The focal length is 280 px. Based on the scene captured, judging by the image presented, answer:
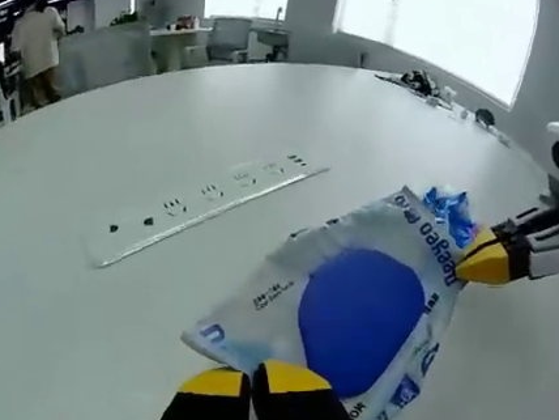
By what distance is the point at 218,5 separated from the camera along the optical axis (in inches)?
124.44

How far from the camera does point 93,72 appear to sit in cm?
92.6

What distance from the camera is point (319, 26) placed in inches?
91.23

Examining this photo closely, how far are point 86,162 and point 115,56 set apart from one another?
3.498 ft

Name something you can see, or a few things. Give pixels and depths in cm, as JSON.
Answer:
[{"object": "white table", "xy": [24, 310], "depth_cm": 13.2}, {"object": "white power strip", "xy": [201, 199], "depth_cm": 26.1}, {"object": "blue tissue pack", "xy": [446, 208], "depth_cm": 27.0}]

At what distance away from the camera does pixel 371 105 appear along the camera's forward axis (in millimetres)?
664

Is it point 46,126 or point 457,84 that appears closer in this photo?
point 46,126

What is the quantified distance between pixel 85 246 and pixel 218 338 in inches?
6.48

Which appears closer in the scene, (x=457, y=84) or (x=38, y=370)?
(x=38, y=370)

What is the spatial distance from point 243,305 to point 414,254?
13.7 centimetres

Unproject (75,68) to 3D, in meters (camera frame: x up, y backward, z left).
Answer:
(0.675, -0.860, 0.882)

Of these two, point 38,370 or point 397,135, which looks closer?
point 38,370

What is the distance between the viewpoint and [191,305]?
0.569 ft

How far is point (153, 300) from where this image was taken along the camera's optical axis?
0.560 ft

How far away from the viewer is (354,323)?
13.4 centimetres

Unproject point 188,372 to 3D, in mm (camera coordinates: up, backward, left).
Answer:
(-96, -137, 53)

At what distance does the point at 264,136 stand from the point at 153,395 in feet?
1.136

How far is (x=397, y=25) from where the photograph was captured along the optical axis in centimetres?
183.3
